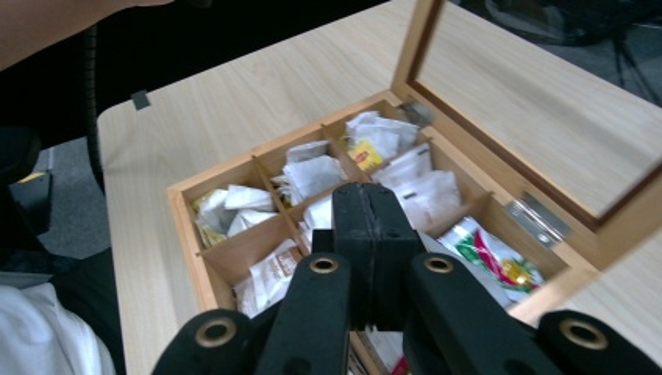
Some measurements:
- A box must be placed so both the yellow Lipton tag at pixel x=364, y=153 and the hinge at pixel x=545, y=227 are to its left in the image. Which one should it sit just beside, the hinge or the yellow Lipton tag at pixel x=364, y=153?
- the hinge
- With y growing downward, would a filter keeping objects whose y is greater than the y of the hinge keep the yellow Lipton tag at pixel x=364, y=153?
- no
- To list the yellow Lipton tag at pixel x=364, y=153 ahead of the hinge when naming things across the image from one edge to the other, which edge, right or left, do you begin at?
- left
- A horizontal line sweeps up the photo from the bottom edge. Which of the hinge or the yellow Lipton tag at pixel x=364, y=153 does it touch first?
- the hinge
